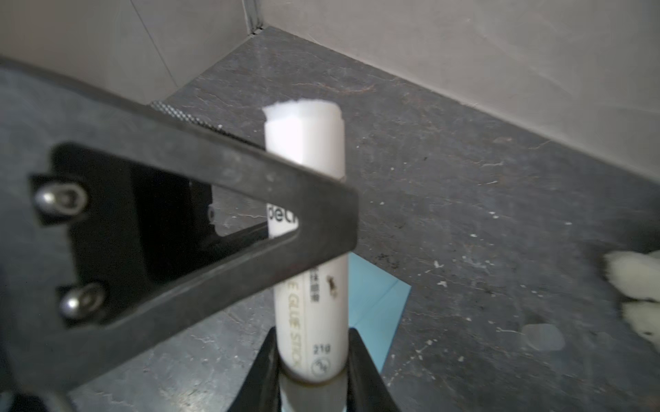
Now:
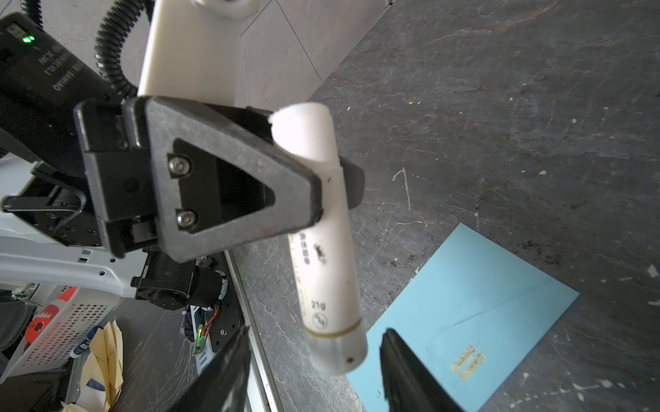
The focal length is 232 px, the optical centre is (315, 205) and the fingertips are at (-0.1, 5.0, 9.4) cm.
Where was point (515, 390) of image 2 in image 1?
[389, 370]
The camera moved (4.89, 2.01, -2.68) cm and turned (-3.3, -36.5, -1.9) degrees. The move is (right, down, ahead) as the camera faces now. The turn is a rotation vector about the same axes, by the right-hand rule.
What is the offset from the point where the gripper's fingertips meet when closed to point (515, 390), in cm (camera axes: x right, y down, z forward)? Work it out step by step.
In image 1: (389, 370)
Lens distortion: small
With the camera's turn undone = (389, 370) rotated by (3.3, 36.5, 1.9) degrees = (612, 445)
Shift in x = 612 − 515 = 97 px
Pixels from centre = 612 − 315 = 297 px
Depth = (focal length × move right − pixels from centre × move ahead) / shift = (232 × 4.89 − 297 × (-2.68)) / 97 = (1134.48 − (-795.96)) / 97 = 1930.44 / 97 = 19.9 cm
Right of the camera ≈ 17.3 cm
Down from the camera ≈ 14.9 cm
From the fingertips = (right, down, depth) − fingertips = (17.3, 14.9, 19.9) − (-0.1, 5.0, 9.4) = (17.4, 9.9, 10.5) cm
Between the fingers? no
